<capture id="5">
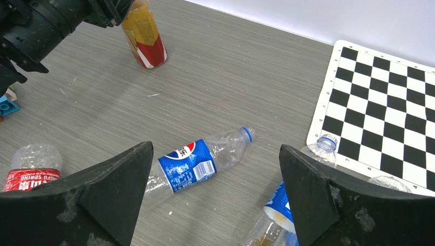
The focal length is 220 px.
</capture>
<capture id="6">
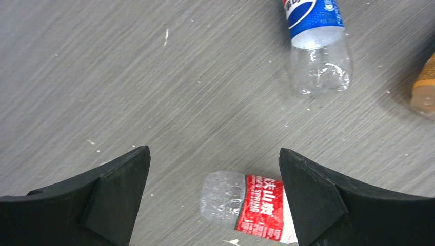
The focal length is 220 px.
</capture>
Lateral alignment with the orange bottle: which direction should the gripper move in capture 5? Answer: left
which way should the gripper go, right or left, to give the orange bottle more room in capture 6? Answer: left
